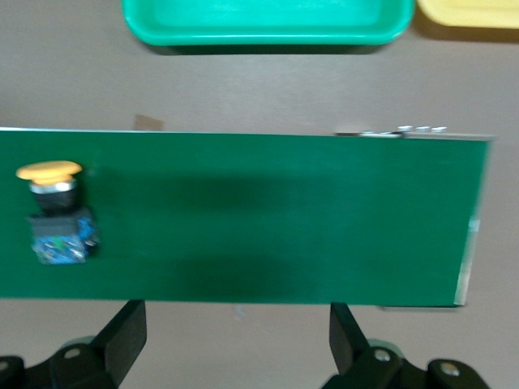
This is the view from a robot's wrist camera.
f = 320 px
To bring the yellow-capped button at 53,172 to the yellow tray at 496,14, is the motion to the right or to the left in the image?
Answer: Right.
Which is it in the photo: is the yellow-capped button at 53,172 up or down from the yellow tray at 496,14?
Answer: Down.
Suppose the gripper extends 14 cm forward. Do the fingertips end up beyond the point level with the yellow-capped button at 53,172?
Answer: Yes.
